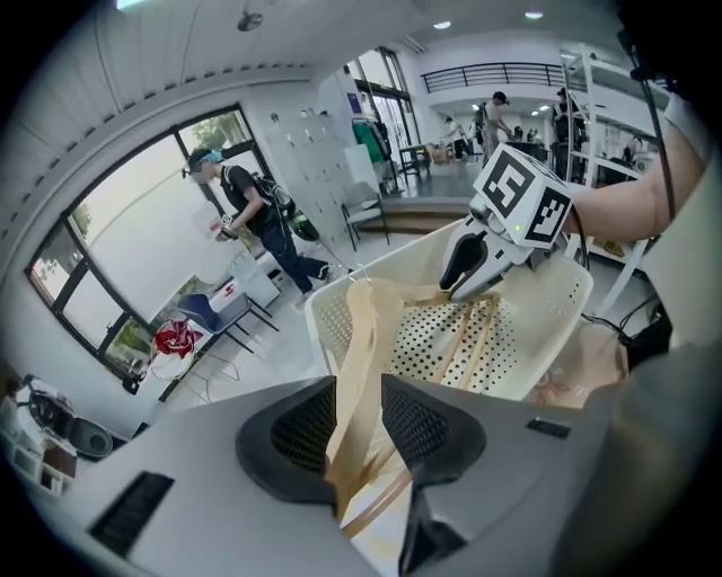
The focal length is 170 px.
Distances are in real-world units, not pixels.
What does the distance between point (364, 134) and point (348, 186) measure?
3.971 ft

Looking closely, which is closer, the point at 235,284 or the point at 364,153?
the point at 235,284

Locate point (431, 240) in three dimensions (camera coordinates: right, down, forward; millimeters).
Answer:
(131, -92, 288)

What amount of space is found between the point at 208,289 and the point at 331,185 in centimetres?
226.1

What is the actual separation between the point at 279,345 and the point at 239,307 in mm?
512

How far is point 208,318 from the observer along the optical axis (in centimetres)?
117.4

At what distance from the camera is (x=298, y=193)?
2.03 m

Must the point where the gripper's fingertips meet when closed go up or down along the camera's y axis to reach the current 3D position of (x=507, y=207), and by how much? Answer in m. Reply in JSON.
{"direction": "up", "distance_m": 0.136}

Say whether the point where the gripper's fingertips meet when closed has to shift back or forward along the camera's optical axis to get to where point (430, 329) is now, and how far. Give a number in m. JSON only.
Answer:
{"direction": "forward", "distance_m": 0.196}

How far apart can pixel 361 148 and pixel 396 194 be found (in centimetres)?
106.1

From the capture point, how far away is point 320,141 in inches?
70.55

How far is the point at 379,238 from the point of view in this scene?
2.38 metres

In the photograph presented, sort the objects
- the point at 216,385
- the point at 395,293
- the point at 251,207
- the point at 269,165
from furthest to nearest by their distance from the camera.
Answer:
the point at 269,165, the point at 216,385, the point at 251,207, the point at 395,293

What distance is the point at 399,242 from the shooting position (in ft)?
7.04

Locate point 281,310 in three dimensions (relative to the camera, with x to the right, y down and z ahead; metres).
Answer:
(-0.890, 0.224, 1.861)

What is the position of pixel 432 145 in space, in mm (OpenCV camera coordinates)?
(2423, -4791, 4356)

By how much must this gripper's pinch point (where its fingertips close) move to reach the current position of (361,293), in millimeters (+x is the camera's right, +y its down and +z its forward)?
(-5, -50, 108)

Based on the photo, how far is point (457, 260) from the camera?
230mm

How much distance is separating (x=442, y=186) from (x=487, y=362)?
11.357ft

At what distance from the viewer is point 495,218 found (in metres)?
0.15

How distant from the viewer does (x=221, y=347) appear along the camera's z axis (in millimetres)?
1719

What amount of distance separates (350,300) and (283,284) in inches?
85.41

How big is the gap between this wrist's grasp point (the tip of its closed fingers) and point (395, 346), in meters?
0.21

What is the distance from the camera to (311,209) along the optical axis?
82.91 inches

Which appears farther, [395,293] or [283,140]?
[283,140]

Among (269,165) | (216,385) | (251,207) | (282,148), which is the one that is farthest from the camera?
(269,165)

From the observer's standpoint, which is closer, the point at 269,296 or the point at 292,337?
the point at 292,337
